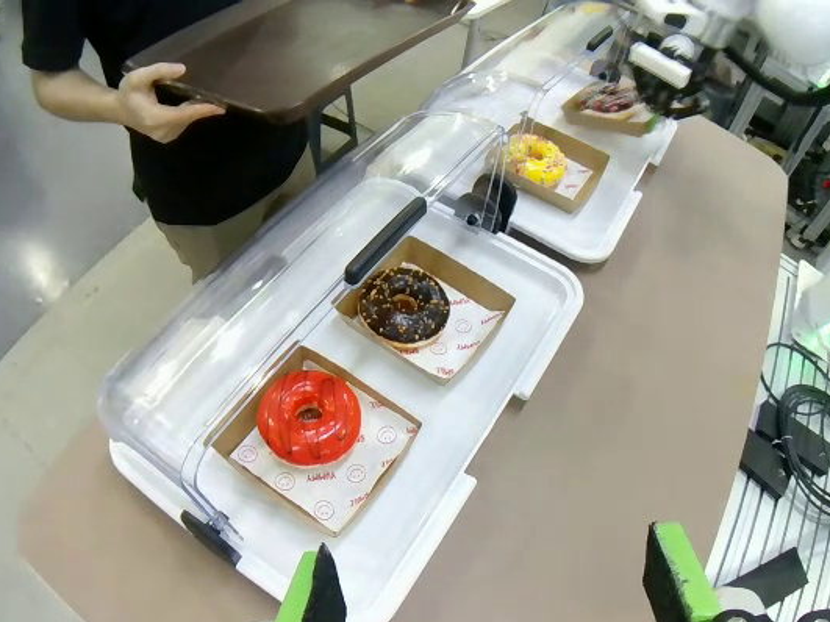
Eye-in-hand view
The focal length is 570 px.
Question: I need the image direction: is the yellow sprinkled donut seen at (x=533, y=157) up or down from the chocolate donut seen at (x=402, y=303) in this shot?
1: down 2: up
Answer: 2: up

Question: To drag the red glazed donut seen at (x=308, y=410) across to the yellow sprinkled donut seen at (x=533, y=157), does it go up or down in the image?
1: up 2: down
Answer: 1: up

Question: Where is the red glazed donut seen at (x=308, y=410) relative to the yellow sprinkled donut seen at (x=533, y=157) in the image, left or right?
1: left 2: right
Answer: 1: left

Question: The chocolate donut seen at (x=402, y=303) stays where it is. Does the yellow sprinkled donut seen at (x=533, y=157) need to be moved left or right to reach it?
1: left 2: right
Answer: 1: left

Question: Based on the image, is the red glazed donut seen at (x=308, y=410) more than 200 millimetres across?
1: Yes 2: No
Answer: 2: No

